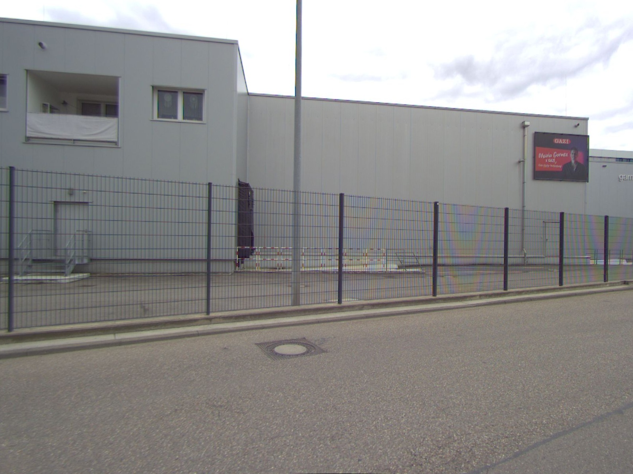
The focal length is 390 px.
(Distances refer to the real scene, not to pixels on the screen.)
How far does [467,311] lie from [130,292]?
8346 mm

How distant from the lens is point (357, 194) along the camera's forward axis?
23526 millimetres

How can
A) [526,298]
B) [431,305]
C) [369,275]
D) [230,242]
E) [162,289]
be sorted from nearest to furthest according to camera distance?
[431,305] < [526,298] < [162,289] < [369,275] < [230,242]

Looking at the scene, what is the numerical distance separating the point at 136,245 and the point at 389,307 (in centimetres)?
1261

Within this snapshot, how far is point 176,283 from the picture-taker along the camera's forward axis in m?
12.7

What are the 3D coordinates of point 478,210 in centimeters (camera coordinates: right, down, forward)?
(1042, -162, 2435)

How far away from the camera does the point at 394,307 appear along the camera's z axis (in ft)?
25.0

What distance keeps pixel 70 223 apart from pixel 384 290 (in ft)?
44.3

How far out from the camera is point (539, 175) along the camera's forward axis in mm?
24744

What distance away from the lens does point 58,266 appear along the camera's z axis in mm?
16398

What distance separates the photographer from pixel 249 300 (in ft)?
27.5

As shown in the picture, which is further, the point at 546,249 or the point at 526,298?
the point at 546,249

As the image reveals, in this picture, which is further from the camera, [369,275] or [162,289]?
[369,275]

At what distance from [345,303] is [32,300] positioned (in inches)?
266

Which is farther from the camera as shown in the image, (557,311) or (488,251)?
(488,251)

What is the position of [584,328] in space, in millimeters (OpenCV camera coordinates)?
(4492, 1481, 6221)

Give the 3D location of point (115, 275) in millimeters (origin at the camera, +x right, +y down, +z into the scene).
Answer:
(-7502, 1391, 15170)

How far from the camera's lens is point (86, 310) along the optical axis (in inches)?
292

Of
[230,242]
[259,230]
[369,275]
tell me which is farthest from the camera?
[259,230]

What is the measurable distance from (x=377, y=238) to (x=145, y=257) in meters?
12.9

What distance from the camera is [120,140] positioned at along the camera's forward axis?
16499mm

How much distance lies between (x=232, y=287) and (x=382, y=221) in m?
14.2

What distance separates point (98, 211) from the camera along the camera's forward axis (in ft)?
53.9
